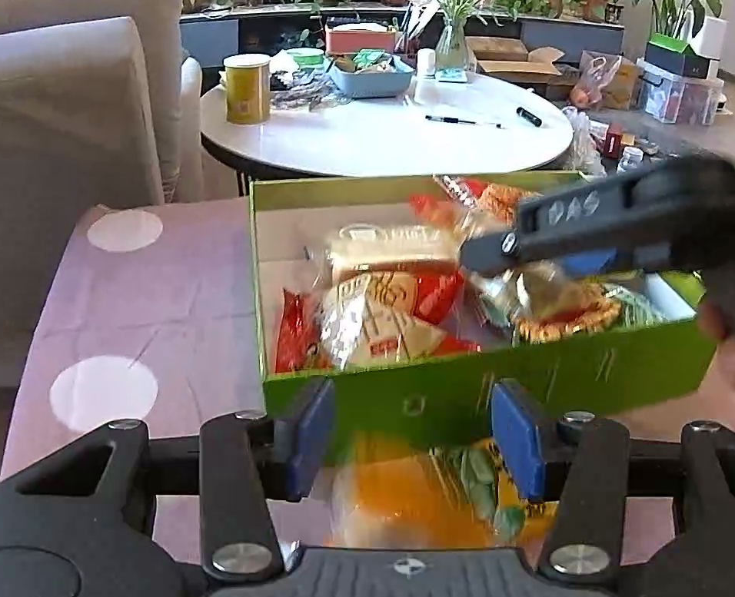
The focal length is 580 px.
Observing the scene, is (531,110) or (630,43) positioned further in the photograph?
(630,43)

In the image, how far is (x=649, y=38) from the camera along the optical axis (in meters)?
2.719

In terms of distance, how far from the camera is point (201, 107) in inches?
42.66

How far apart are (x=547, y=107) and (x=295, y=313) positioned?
102.8 centimetres

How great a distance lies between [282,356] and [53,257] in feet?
1.630

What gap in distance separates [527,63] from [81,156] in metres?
2.258

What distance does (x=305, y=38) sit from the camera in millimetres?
2268

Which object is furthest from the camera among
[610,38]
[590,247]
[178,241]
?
[610,38]

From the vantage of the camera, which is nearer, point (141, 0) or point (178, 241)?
point (178, 241)

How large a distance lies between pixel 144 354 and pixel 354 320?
0.152 meters

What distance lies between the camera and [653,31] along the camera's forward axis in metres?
2.708

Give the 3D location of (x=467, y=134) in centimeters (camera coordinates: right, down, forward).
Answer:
(17.8, -29.4, 99.8)

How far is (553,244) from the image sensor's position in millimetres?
190

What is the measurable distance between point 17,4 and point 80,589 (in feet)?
2.031

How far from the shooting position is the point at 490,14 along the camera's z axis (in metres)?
2.437

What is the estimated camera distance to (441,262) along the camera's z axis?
1.213 feet

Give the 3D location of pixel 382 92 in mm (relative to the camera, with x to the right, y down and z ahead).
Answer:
(28, -426, 1143)

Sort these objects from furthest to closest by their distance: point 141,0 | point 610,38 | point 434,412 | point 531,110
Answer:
point 610,38 → point 531,110 → point 141,0 → point 434,412

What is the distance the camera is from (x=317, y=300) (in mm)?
347

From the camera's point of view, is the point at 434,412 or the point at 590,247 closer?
the point at 590,247

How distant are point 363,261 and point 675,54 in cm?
279.3

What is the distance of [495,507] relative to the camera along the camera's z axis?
26.8 cm

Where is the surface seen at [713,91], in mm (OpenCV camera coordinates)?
(1841, -1089, 2539)
